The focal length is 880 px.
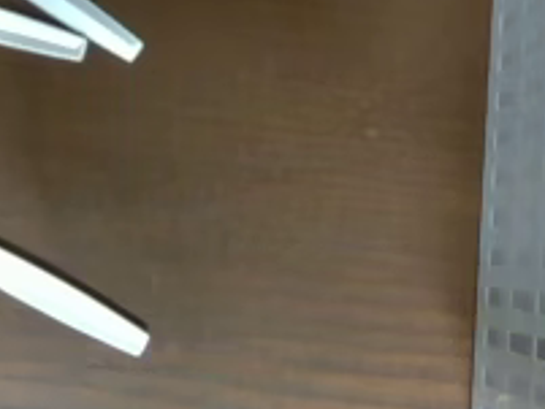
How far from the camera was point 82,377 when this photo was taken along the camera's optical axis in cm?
28.5

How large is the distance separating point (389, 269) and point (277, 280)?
0.039 metres

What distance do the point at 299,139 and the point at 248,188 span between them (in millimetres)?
25

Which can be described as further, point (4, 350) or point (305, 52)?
point (305, 52)

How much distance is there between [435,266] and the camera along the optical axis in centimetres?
31.0

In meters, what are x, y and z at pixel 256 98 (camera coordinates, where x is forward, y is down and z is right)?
(0.301, -0.036, -0.006)

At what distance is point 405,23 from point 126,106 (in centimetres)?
10.3

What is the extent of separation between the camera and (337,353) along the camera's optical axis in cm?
30.2

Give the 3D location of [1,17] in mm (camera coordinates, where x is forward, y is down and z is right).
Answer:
(284, -61, -88)

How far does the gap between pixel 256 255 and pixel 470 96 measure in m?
0.096

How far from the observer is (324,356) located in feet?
0.987

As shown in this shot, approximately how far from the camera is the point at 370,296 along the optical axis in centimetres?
30.5

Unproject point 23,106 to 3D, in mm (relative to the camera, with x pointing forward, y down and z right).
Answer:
(286, -32, -82)

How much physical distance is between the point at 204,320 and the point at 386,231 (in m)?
0.070

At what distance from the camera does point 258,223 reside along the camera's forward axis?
0.299 metres

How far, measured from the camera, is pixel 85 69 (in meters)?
0.290

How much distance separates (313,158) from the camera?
30.4 cm

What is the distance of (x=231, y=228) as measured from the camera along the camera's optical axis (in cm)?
29.7

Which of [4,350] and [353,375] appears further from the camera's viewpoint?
[353,375]

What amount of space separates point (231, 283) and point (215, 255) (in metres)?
0.011
